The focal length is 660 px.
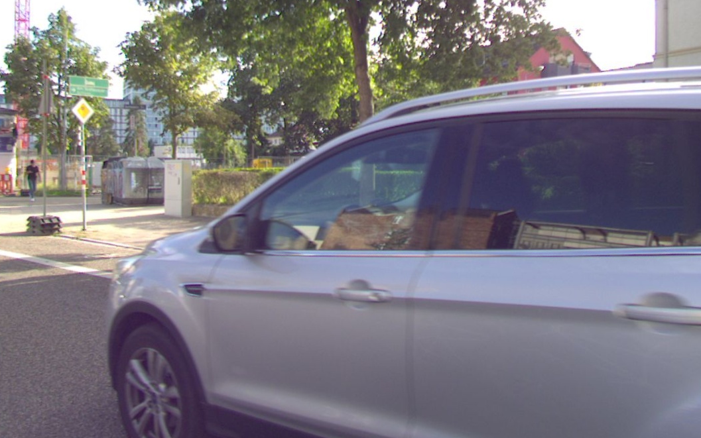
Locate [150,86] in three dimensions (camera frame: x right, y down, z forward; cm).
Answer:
(-799, -519, 2617)

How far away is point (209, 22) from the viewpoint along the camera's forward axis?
1182cm

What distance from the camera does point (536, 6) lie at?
33.9 feet

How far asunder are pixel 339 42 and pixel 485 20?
3.13 meters

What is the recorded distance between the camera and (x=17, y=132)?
1339 inches

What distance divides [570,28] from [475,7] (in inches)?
79.3

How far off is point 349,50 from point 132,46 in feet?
49.8

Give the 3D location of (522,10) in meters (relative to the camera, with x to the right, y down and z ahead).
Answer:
(2.89, -3.39, 10.75)

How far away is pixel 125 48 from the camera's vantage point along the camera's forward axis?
26120 mm

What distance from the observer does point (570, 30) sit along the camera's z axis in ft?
39.7

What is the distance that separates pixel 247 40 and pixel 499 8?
5570mm

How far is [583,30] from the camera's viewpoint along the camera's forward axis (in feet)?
39.2

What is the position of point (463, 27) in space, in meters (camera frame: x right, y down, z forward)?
(2.18, -3.60, 12.47)

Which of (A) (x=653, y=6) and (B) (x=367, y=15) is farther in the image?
(A) (x=653, y=6)

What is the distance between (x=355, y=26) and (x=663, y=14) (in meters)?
14.8

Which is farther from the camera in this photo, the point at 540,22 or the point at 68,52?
the point at 68,52

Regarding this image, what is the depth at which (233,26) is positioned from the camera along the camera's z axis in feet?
38.7

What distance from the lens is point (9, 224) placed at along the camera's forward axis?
1557 cm

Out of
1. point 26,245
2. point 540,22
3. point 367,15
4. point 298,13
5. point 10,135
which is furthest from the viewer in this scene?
point 10,135

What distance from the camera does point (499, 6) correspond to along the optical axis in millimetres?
11120

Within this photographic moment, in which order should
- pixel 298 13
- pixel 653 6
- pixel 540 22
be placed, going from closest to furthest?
pixel 298 13 < pixel 540 22 < pixel 653 6

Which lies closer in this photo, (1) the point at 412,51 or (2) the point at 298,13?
(2) the point at 298,13

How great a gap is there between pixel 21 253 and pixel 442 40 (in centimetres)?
818
